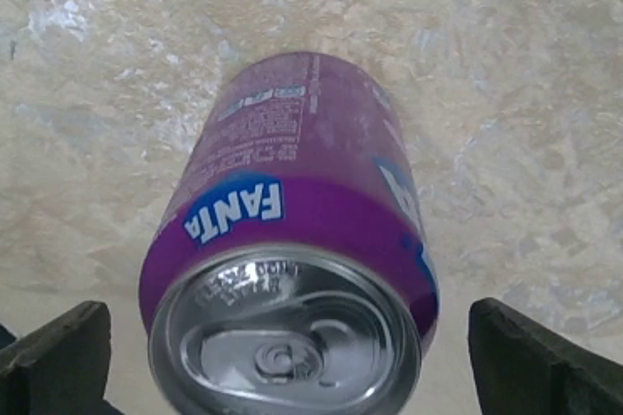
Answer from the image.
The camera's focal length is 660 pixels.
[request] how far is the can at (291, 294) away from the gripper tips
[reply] About 0.026 m
